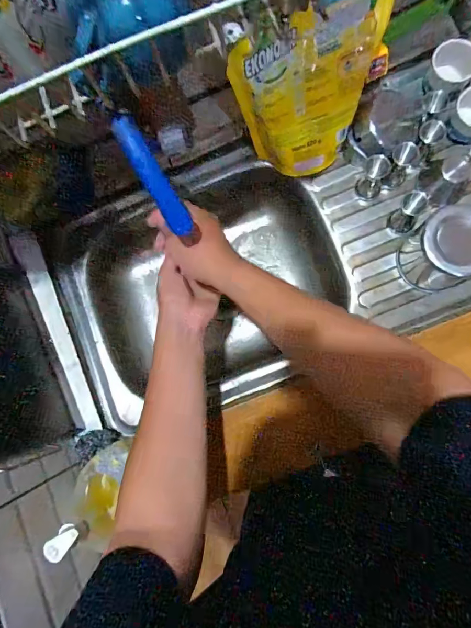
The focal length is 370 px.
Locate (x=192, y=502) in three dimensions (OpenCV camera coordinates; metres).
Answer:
(-0.041, 0.184, 0.363)

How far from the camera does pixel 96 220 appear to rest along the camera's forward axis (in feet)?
2.13

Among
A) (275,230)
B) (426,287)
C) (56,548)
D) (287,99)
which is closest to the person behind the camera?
(56,548)

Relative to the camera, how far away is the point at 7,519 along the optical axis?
1.319 feet

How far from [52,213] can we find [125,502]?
447 mm

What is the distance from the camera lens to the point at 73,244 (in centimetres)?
62.9

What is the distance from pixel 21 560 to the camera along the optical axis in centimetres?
40.0

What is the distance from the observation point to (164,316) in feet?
1.52

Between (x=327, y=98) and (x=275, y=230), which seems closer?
(x=327, y=98)

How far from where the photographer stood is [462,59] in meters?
0.56

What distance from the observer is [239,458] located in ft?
1.78

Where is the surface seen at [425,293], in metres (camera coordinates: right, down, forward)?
(0.288, -0.031, 0.566)

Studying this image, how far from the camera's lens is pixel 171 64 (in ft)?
1.71

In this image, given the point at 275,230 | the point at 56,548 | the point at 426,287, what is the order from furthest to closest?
the point at 275,230, the point at 426,287, the point at 56,548

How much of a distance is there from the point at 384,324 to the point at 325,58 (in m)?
0.37

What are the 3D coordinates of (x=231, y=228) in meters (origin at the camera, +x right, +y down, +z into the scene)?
(-0.008, -0.168, 0.740)

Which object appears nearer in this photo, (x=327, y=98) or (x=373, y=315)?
(x=327, y=98)

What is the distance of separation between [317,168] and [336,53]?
0.16 meters

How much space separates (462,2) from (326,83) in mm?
294

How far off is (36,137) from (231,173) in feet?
1.00

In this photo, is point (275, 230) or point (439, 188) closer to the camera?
point (439, 188)

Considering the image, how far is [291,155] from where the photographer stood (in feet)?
1.83

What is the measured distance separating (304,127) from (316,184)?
11.7cm
